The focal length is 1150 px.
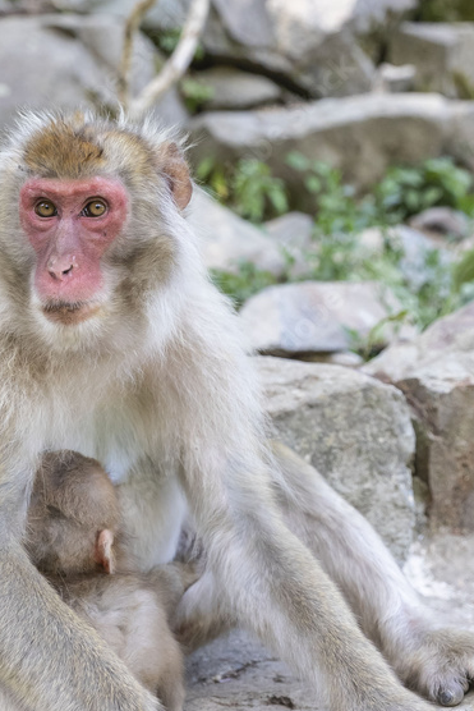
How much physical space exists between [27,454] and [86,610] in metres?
0.43

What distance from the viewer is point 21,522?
282 centimetres

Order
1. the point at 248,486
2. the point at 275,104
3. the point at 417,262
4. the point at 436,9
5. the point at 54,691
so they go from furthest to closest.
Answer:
the point at 436,9 > the point at 275,104 > the point at 417,262 > the point at 248,486 > the point at 54,691

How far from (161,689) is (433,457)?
1764mm

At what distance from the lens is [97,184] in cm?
283

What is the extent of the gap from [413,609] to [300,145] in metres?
5.85

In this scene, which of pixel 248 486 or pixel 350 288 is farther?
pixel 350 288

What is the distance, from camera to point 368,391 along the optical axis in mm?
4077

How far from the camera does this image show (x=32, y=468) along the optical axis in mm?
2890

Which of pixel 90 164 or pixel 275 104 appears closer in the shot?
pixel 90 164

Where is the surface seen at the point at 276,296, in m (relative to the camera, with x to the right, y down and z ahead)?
(0.19, -0.29, 5.55)

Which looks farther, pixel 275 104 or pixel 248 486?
pixel 275 104

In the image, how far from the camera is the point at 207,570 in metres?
3.20

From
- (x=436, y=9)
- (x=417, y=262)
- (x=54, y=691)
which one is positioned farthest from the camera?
(x=436, y=9)

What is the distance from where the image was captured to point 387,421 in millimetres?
4109

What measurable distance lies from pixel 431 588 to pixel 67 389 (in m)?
1.73

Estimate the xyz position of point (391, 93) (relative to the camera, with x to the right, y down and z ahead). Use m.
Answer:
(1.36, -2.30, 10.19)

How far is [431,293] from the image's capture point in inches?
249

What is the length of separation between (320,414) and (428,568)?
700mm

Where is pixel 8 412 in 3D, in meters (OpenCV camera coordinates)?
(-0.57, 0.14, 2.84)

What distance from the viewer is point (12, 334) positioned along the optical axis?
291cm

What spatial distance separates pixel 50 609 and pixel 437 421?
208cm

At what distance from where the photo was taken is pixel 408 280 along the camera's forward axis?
6600 millimetres
